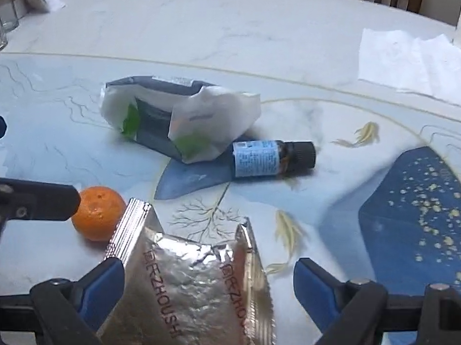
With focus locked on the silver foil packet at 195,303, does the small bottle at 255,156 sit in front of the focus or behind the focus? -> behind the focus
Suppose the lens is sharp at the distance of the small bottle at 255,156. Is the silver foil packet at 195,303 blurry from being in front of the focus or behind the focus? -> in front of the focus
